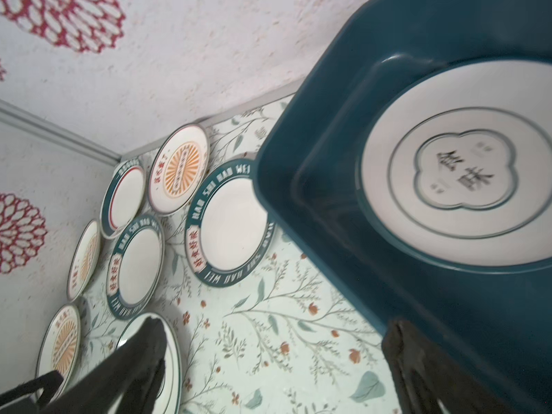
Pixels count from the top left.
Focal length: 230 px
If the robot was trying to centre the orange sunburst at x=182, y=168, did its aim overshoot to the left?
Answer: no
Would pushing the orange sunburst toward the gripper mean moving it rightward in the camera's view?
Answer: yes
